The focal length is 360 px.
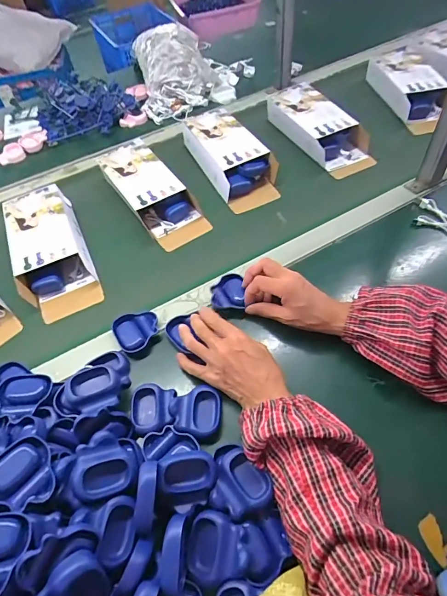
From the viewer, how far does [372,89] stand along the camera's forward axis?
776mm

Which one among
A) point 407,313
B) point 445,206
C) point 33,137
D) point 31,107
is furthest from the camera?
point 31,107

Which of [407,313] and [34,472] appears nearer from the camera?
[34,472]

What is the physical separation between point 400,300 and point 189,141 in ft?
1.713

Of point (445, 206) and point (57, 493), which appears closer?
point (57, 493)

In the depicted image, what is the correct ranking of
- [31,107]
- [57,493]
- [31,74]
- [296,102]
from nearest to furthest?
1. [57,493]
2. [296,102]
3. [31,107]
4. [31,74]

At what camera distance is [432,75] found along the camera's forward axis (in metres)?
0.691

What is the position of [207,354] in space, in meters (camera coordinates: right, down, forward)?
(-0.020, 0.069, 0.444)

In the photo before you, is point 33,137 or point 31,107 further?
point 31,107

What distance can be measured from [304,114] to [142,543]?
71.5 centimetres

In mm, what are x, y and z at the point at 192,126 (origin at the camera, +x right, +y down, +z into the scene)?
(-60, -338, 718)

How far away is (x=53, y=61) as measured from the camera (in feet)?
7.090

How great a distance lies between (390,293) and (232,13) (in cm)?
193.4

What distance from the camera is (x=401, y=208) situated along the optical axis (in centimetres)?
59.3

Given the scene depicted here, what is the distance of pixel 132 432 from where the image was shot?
42.6 cm

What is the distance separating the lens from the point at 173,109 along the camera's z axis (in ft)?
2.763

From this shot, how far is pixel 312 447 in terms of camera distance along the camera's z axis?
14.19 inches

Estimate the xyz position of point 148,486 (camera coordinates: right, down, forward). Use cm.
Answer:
(-7.0, 17.7, 34.1)

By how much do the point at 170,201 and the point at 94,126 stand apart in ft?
1.218

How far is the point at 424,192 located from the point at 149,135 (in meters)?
0.573

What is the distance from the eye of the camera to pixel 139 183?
0.632 m

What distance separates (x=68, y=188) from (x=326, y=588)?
2.448ft

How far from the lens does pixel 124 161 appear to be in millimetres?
673
